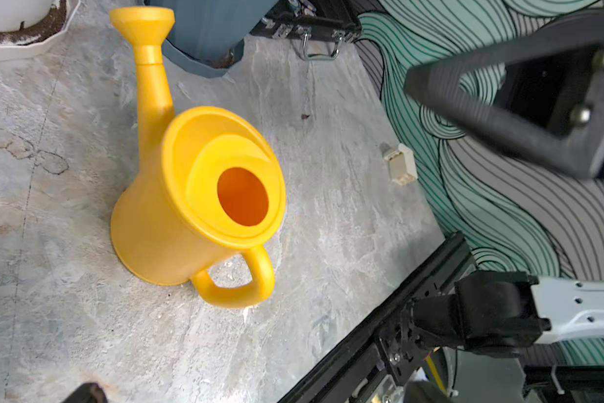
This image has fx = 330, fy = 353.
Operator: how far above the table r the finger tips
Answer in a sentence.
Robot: The tips are 192 millimeters up.
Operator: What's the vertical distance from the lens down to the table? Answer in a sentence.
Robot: The camera is at 280 millimeters.
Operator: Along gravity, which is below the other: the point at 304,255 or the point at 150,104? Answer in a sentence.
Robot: The point at 304,255 is lower.
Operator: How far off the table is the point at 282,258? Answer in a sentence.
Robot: Its height is 0 millimeters.
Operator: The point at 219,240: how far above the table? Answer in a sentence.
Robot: Its height is 119 millimeters.
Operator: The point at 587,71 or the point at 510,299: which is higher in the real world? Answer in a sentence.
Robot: The point at 587,71 is higher.
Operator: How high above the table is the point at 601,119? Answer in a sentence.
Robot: It's 272 millimeters up.
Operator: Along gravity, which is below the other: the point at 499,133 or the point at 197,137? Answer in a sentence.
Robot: The point at 197,137 is lower.
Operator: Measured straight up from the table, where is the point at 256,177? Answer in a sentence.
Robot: It's 123 millimeters up.
